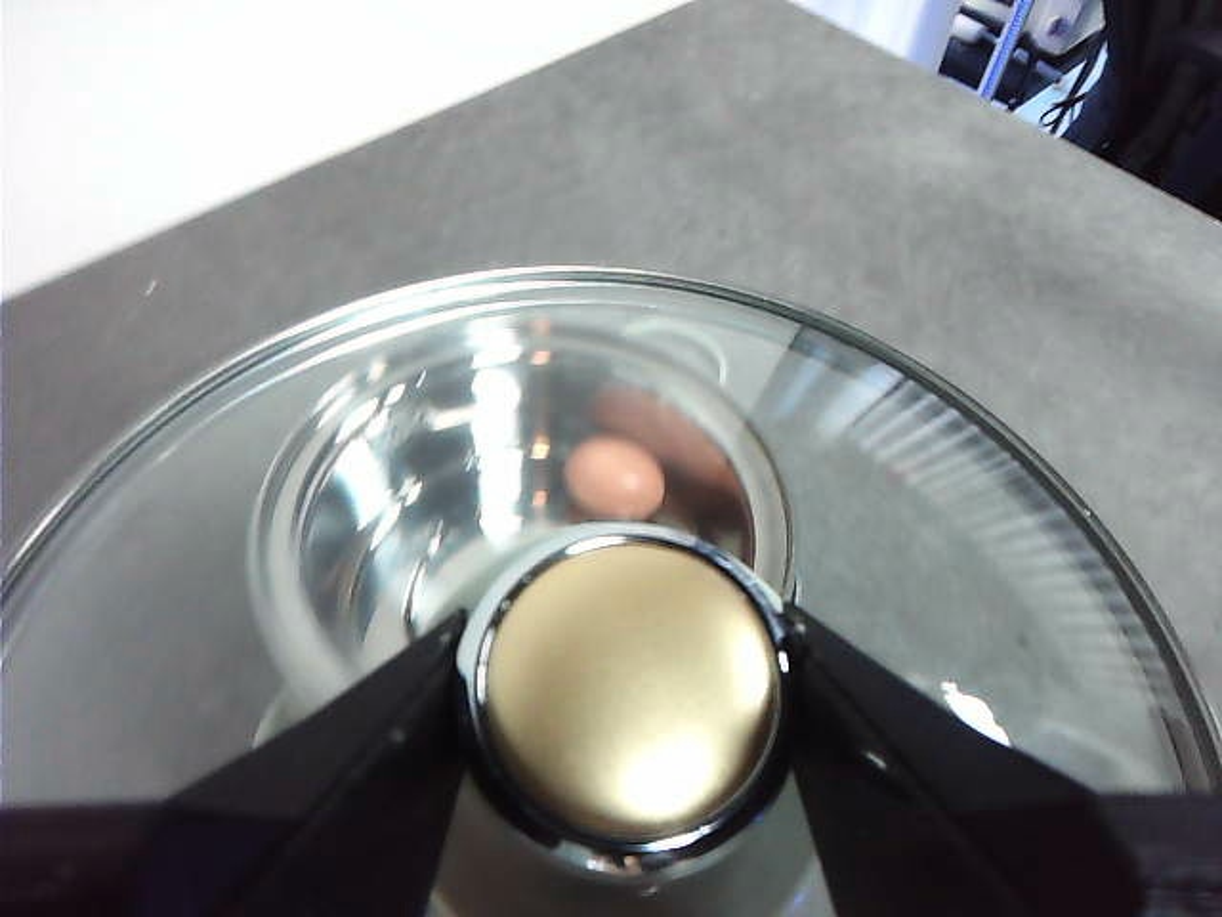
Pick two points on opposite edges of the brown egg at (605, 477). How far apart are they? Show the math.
True size ≈ 4.8 cm
Edge pixels: (566, 477), (663, 477)
Apparent size = 663 − 566 = 97 px
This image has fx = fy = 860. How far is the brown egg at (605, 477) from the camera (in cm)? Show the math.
Depth = focal length × true size / apparent size = 860 × 4.8 / 97 = 42.6 cm
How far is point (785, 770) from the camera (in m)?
0.10
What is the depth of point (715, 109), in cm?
84.0
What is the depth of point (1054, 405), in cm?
63.6
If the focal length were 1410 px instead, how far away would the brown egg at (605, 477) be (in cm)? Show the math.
Depth = focal length × true size / apparent size = 1410 × 4.8 / 97 = 69.8 cm
